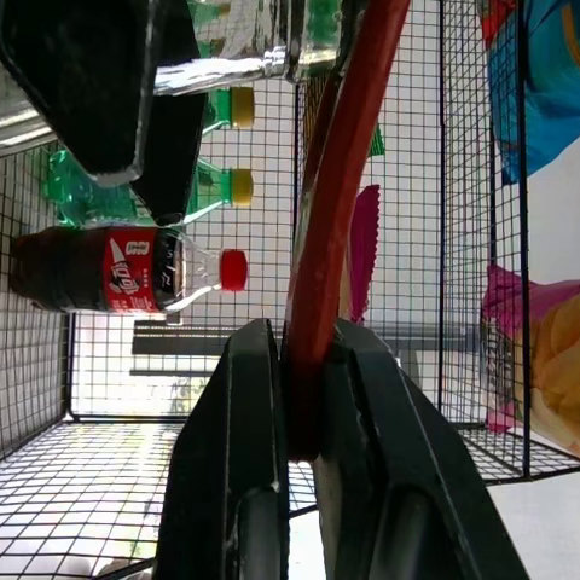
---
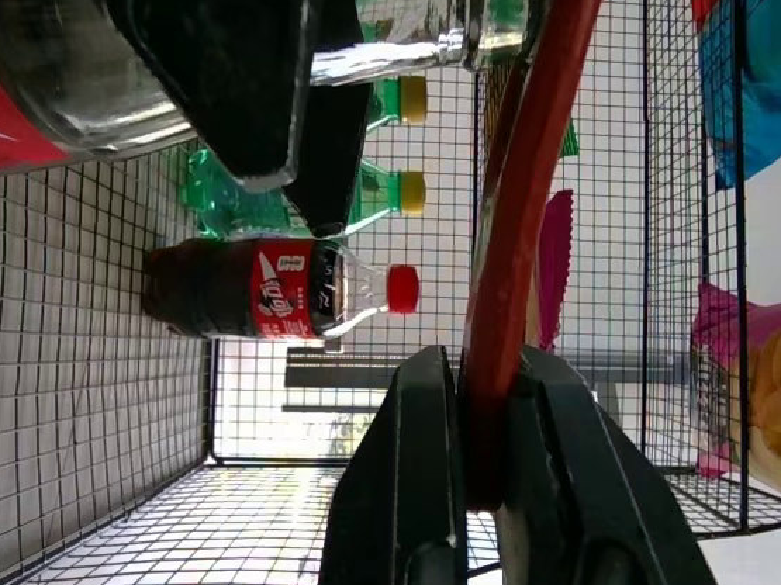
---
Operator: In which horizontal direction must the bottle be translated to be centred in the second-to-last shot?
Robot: right
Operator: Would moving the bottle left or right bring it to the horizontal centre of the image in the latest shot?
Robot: right
